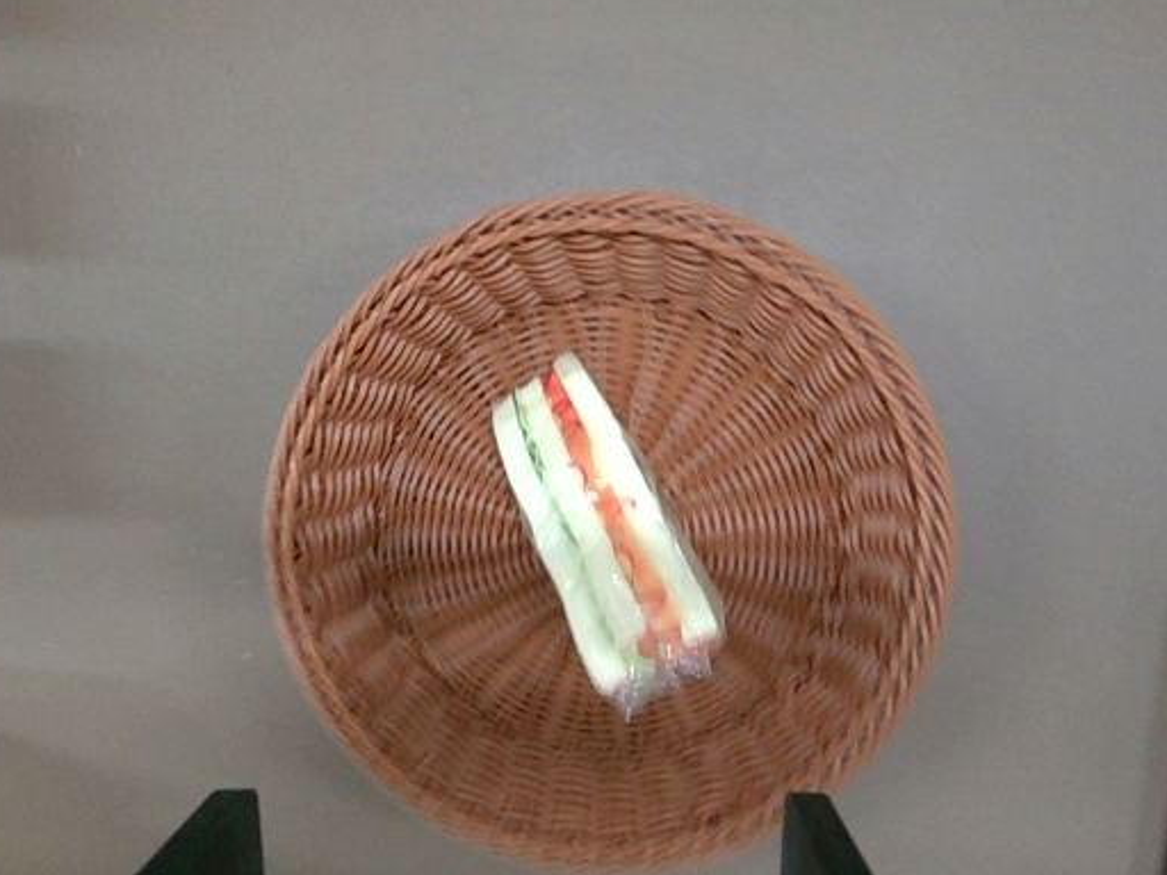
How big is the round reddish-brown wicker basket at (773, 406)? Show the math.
Real size ≈ 28.9 cm
Opposite edges: (271, 580), (948, 483)
Size in pixels = √((948 - 271)² + (580 - 483)²) = 684 px
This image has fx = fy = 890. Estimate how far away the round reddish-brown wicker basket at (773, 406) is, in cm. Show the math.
Distance from the camera = focal length × real size / size in pixels = 890 × 28.9 / 684 = 37.6 cm
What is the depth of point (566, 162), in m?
0.41
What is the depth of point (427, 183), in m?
0.41
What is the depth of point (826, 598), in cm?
41.5
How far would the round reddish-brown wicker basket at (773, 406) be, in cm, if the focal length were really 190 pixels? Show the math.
Distance from the camera = focal length × real size / size in pixels = 190 × 28.9 / 684 = 8.0 cm
